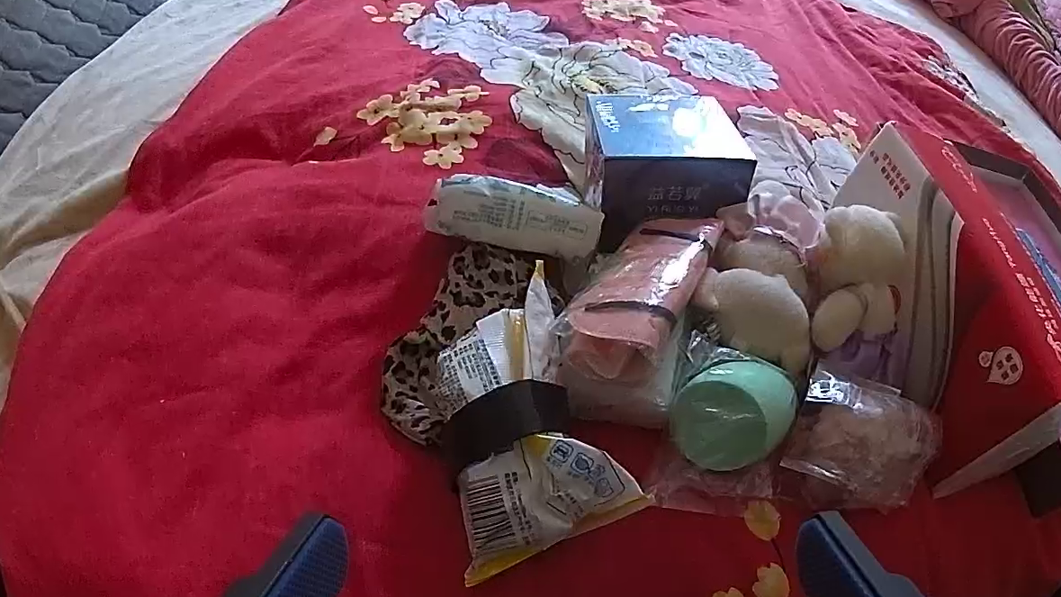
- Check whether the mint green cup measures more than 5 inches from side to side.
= No.
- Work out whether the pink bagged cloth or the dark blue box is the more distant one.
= dark blue box
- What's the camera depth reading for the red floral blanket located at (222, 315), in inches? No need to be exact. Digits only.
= 9
